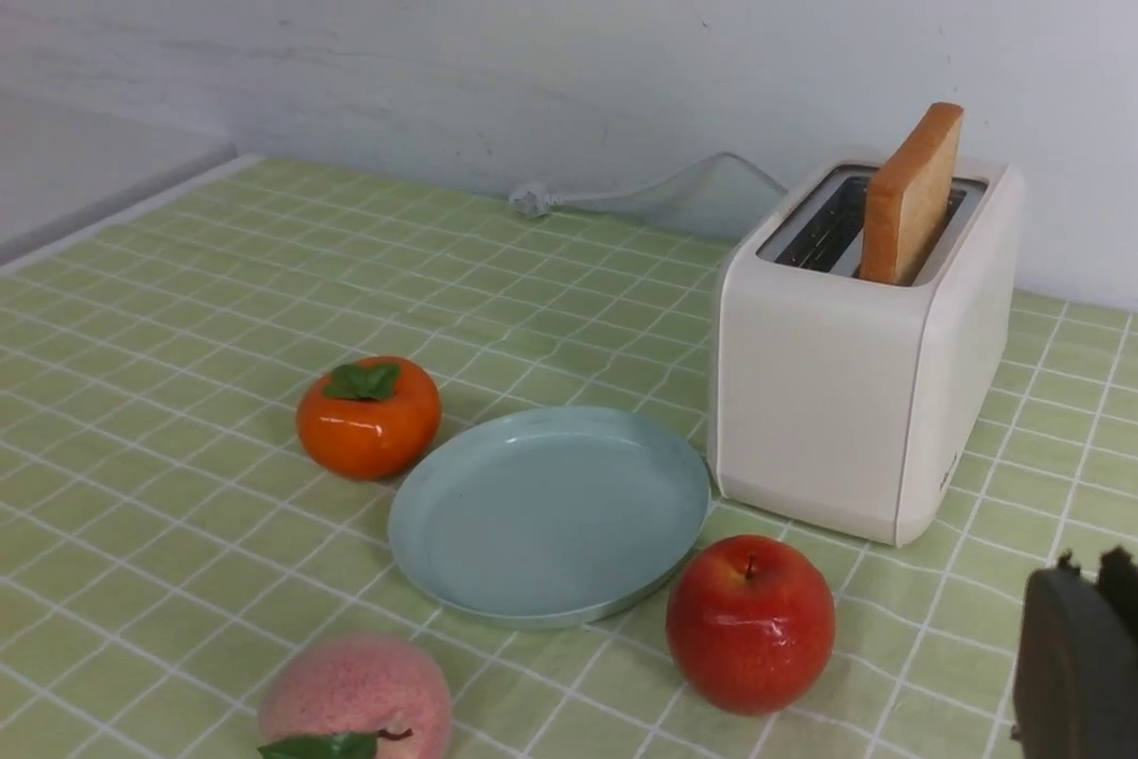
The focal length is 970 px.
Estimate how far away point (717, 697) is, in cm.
44.9
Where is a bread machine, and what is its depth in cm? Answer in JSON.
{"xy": [869, 356], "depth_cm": 47.4}
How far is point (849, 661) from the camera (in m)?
0.493
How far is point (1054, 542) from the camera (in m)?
0.560
